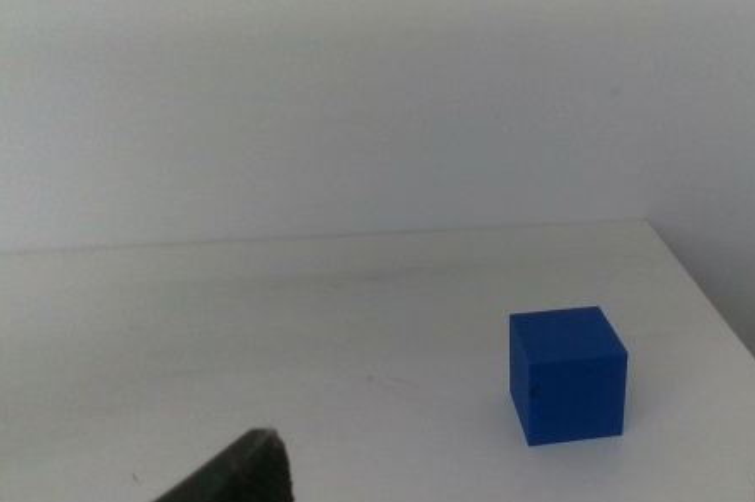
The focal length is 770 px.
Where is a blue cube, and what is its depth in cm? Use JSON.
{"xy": [568, 354], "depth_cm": 38.4}
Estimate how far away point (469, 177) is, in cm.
64.9
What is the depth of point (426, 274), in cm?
58.9
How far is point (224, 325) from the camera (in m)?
0.520
